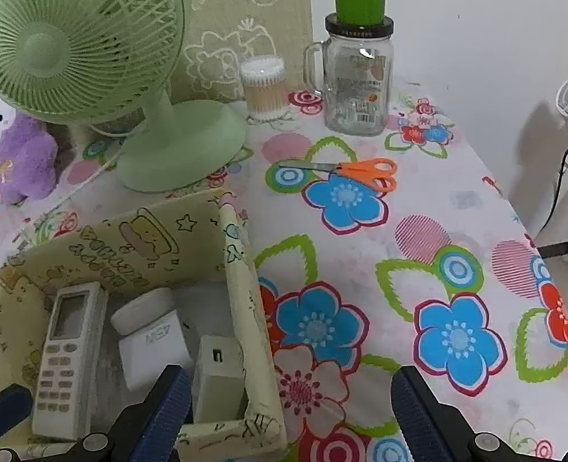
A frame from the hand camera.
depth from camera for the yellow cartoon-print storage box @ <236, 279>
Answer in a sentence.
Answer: The camera's distance to the yellow cartoon-print storage box @ <236, 279> comes out to 0.181 metres.
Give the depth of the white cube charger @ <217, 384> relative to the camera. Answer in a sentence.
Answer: The camera sees the white cube charger @ <217, 384> at a depth of 0.179 metres.
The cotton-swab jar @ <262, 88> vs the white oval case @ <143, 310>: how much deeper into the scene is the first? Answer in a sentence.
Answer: Behind the white oval case @ <143, 310>, at a greater camera distance, sits the cotton-swab jar @ <262, 88>, by 0.174 metres.
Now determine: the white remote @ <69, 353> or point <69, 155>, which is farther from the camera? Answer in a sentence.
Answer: Given the white remote @ <69, 353> and point <69, 155>, the farther one from the lens is point <69, 155>.
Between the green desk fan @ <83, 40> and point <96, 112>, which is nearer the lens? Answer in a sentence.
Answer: Depth-wise, of point <96, 112> and the green desk fan @ <83, 40>, the nearer is the green desk fan @ <83, 40>.
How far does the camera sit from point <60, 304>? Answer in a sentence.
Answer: Point <60, 304> sits 0.232 metres from the camera.
